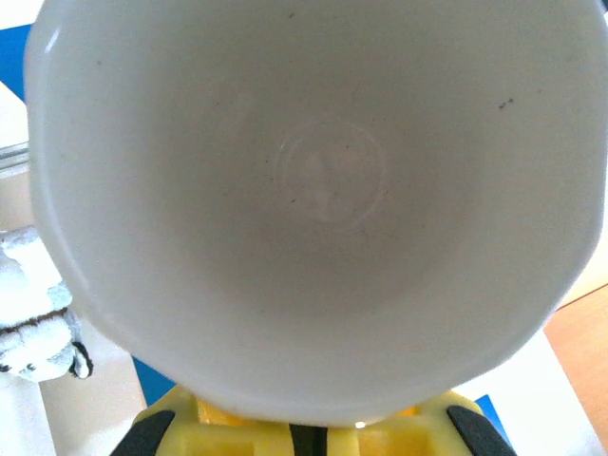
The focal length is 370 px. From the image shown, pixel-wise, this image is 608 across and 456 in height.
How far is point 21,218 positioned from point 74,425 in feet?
1.279

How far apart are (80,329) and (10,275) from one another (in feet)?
0.421

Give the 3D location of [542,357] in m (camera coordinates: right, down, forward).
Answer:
(0.542, 0.296, 0.841)

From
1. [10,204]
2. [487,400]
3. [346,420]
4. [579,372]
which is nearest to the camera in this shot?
[346,420]

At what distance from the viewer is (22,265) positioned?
1.647 ft

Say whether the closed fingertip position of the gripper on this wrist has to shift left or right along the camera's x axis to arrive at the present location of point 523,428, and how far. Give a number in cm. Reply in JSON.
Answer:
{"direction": "right", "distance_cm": 46.6}

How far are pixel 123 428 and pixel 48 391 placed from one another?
13.7 cm

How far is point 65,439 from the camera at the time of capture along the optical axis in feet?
2.040

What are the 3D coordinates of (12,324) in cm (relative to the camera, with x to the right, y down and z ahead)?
(-40.6, 13.5, 51.5)

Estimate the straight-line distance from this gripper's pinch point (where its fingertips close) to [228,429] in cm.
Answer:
3.8

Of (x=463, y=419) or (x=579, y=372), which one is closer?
(x=463, y=419)

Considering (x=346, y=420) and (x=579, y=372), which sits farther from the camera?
(x=579, y=372)

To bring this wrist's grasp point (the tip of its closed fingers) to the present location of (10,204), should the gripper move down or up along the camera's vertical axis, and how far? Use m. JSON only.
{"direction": "up", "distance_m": 0.078}

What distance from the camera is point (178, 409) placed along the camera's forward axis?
63 mm

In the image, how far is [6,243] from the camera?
491 millimetres

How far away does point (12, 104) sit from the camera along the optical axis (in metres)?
0.603

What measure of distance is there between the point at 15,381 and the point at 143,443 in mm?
658

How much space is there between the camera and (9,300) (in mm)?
504

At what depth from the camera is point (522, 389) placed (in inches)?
31.78

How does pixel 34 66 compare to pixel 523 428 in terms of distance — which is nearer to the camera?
pixel 34 66

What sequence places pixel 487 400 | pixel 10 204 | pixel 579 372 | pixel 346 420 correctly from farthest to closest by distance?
pixel 579 372
pixel 487 400
pixel 10 204
pixel 346 420

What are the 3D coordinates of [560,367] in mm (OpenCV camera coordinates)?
(605, 329, 871)

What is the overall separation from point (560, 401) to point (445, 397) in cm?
100.5

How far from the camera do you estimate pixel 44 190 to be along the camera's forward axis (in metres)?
0.060

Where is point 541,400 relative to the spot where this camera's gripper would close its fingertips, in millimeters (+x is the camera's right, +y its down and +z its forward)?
(522, 346, 721)

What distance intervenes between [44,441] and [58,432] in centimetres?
5.9

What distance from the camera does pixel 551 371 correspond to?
2.750ft
